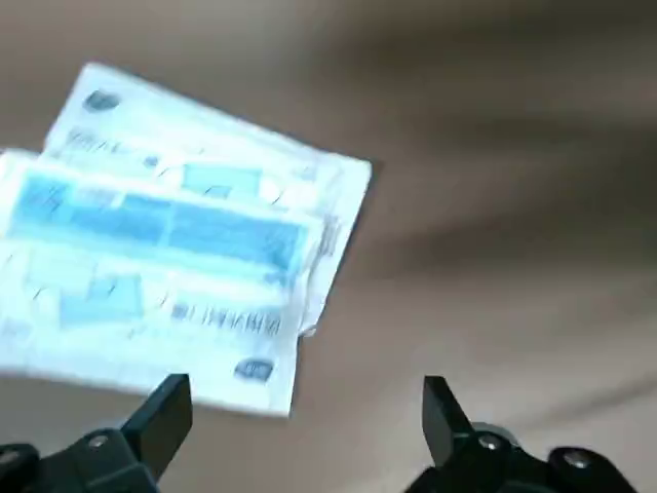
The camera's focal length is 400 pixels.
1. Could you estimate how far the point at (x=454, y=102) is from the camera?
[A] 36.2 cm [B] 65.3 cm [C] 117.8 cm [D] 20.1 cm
[A]
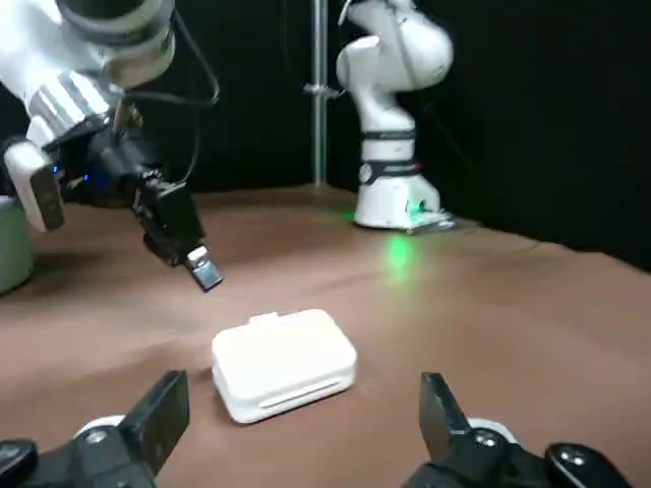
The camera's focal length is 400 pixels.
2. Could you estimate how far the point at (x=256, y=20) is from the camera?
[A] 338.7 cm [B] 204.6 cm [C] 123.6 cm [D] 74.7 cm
[C]
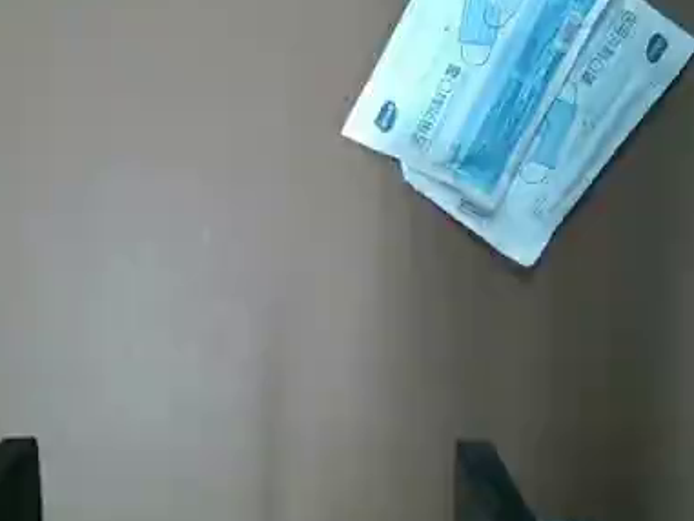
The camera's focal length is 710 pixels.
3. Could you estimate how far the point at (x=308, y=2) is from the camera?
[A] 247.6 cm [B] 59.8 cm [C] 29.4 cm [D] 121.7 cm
[B]
